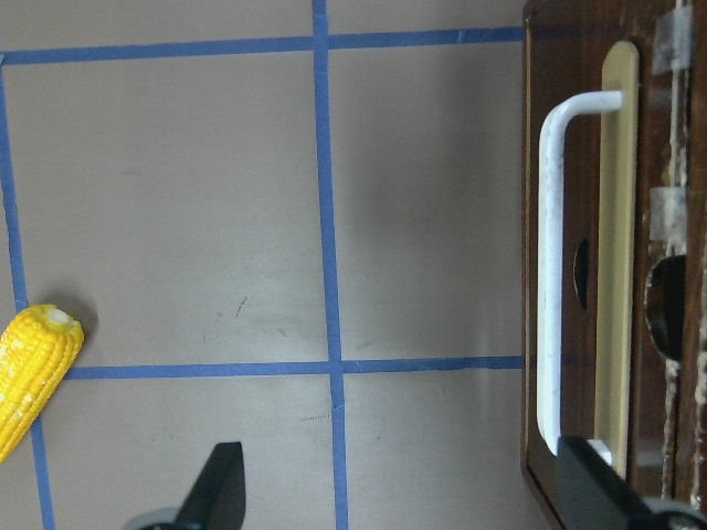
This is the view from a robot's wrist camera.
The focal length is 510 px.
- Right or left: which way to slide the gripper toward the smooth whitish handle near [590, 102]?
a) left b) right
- b
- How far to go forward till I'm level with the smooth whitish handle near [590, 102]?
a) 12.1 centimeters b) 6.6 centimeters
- b
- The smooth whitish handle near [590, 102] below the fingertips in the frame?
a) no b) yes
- a
